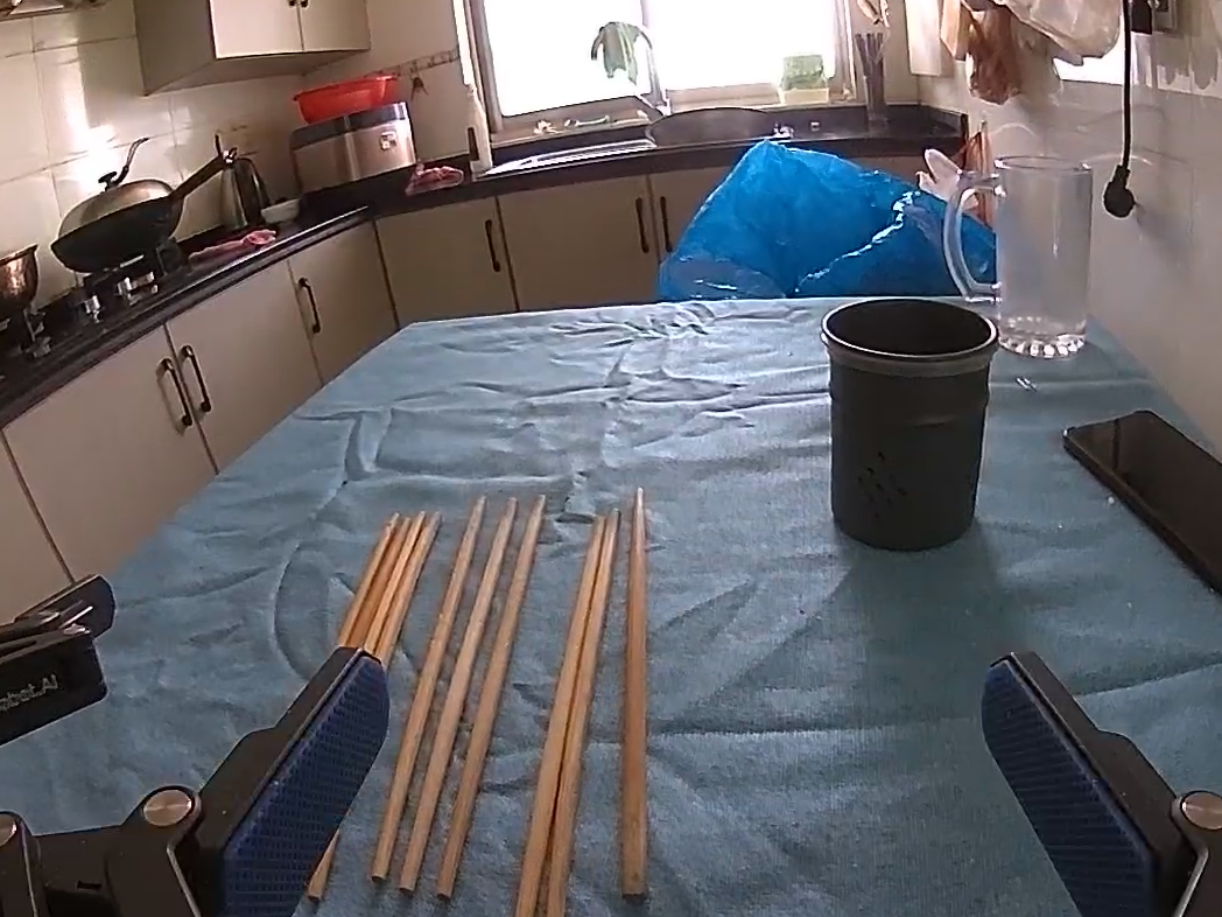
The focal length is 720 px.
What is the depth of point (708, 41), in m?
1.911
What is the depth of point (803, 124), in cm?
186.2
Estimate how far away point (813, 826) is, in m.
0.206
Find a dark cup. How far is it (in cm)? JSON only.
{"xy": [908, 363], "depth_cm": 28.1}
